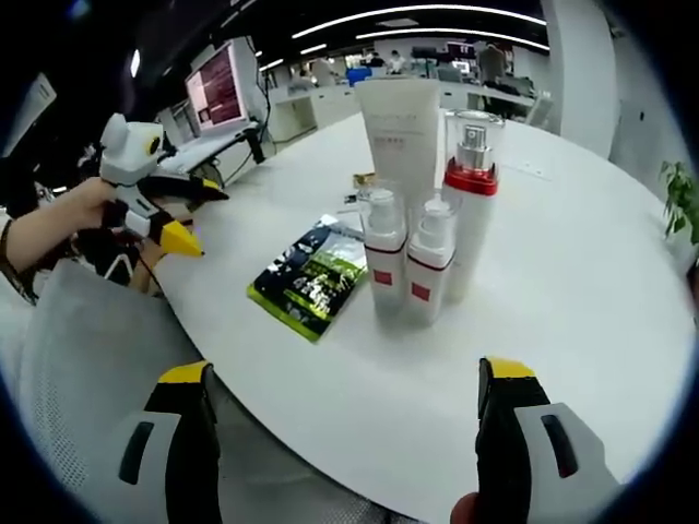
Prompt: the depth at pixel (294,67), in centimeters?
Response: 336.9 centimeters

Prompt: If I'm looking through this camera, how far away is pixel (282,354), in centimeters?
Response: 20.6 centimeters

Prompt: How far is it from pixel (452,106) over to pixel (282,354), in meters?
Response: 2.431 meters

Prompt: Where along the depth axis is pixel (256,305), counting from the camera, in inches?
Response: 10.0 inches

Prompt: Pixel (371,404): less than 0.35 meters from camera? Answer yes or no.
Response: yes

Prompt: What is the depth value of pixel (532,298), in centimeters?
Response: 18.6 centimeters

